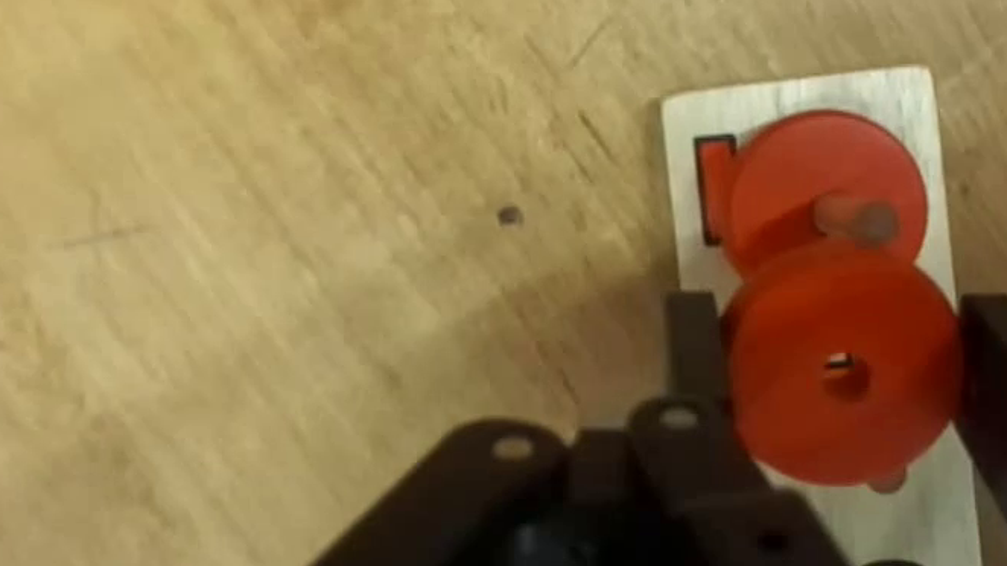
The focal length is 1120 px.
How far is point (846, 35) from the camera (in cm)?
22.7
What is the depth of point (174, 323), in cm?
22.9
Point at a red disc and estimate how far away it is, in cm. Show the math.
Location: (822, 155)
Edge pixels: (726, 198), (922, 182)
Size in the image = √((922 - 726)² + (198 - 182)²) = 197 px
Actual size ≈ 3.7 cm
Depth = focal length · actual size / size in the image = 1120 · 3.7 / 197 = 21.0 cm
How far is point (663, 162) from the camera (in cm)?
22.9
